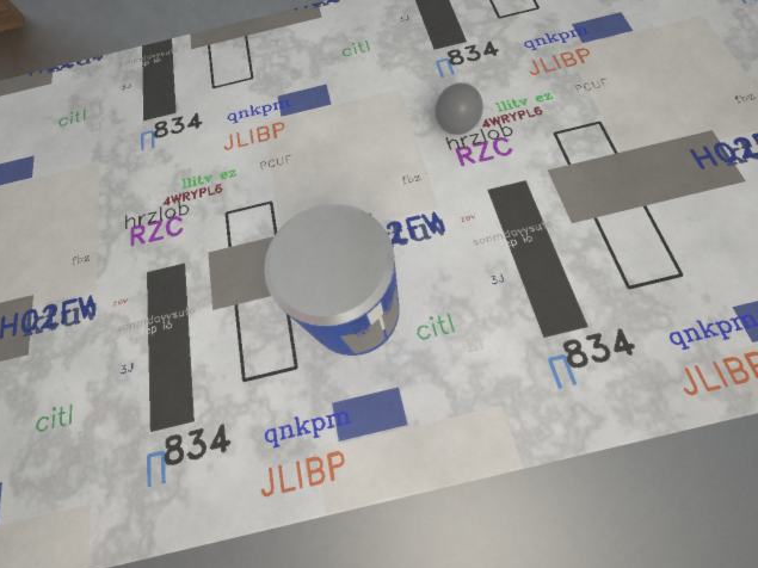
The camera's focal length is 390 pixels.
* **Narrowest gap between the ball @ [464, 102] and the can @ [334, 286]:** 14.5 centimetres
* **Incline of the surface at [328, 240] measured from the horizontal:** 0°
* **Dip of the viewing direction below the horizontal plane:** 70°
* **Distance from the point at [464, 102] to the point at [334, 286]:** 22.0 centimetres
